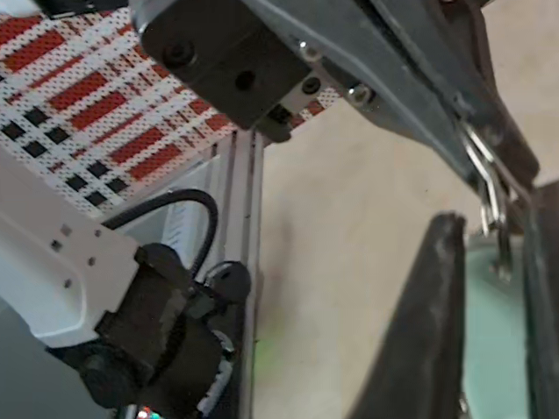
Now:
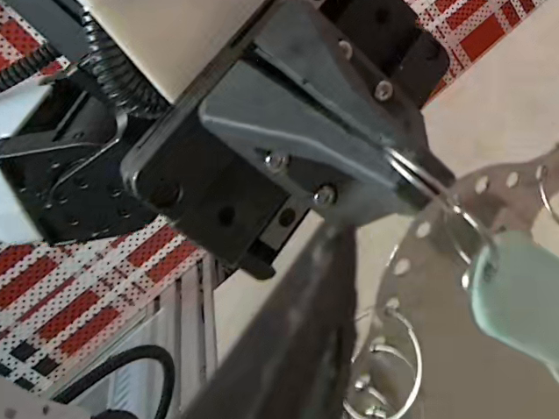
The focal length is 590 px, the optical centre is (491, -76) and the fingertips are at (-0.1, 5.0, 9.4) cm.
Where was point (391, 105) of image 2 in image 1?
[455, 10]
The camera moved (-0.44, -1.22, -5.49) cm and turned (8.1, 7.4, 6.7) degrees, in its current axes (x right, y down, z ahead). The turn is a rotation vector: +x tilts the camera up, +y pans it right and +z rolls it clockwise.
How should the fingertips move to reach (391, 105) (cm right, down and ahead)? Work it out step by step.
In image 1: (455, 10)
Lens distortion: small
Without the rotation = (455, 10) rotated by (-8.1, -7.4, -6.7) degrees = (391, 108)
Shift in y = 108 - 105 = 3 px, too small to triangulate
Depth by eye ~ 21.1 cm
Right of the camera ~ -3.6 cm
Down from the camera ~ 6.1 cm
Offset = (right, down, depth) - fingertips = (-3.6, 6.1, 21.1) - (-0.1, 5.0, 9.4) = (-3.5, 1.1, 11.7) cm
If I closed now, would that point be between the fingertips? no
